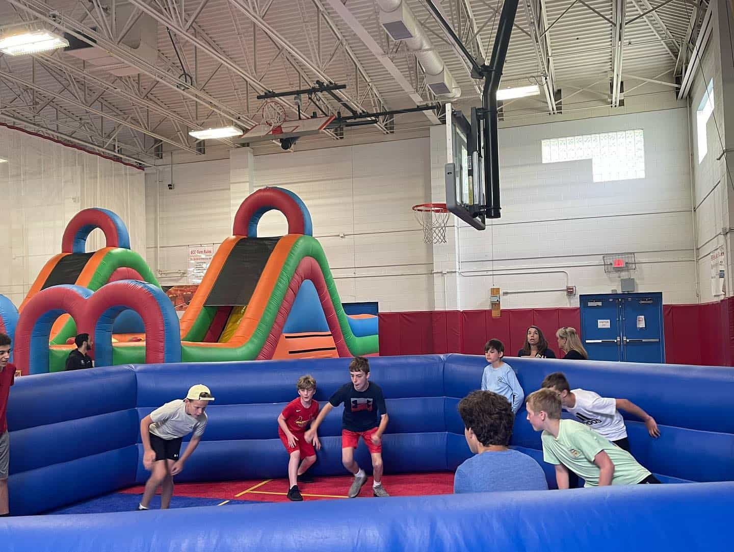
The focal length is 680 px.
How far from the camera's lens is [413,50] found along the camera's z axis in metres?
10.7

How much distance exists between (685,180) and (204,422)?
1259cm

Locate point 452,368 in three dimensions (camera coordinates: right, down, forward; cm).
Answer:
(76, 83, 608)

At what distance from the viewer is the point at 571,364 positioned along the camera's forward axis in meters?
5.11

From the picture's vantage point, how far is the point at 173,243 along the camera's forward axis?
18.6 metres

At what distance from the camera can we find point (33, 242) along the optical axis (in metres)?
15.0

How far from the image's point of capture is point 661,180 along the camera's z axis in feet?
47.5

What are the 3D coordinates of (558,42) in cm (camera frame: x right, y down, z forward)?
(371, -453, 1319)

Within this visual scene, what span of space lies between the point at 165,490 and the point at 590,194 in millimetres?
12445

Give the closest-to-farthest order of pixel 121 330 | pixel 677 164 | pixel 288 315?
1. pixel 288 315
2. pixel 121 330
3. pixel 677 164

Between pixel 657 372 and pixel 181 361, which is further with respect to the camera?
pixel 181 361

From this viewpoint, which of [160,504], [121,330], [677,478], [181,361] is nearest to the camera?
[677,478]

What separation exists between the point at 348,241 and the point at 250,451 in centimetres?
1145

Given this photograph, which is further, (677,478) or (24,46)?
(24,46)

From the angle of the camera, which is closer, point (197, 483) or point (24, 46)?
point (197, 483)

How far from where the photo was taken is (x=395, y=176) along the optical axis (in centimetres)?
1686

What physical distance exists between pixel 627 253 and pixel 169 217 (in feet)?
38.8

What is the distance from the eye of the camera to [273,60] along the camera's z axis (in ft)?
42.5

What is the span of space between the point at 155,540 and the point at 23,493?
3723 millimetres

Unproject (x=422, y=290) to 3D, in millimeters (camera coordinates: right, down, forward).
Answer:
(1332, 350, 16406)

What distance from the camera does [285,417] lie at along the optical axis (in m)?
5.66

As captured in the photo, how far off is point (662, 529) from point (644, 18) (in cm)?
1256

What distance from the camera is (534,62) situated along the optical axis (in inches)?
551
